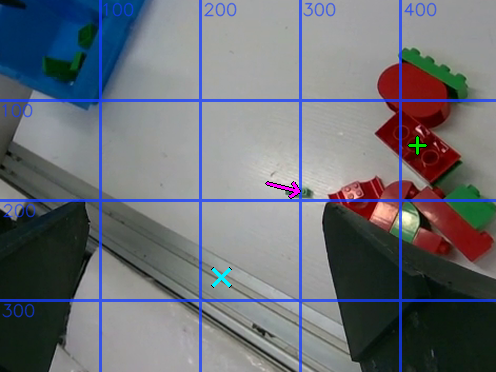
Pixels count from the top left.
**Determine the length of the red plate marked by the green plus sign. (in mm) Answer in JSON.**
{"value_mm": 66}

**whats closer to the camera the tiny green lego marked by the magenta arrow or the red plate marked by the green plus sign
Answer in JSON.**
{"value": "red plate"}

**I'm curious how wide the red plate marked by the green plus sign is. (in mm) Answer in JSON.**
{"value_mm": 31}

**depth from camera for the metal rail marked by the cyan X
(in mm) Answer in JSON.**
{"value_mm": 464}

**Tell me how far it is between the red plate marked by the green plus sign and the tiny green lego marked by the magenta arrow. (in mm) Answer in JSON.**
{"value_mm": 127}

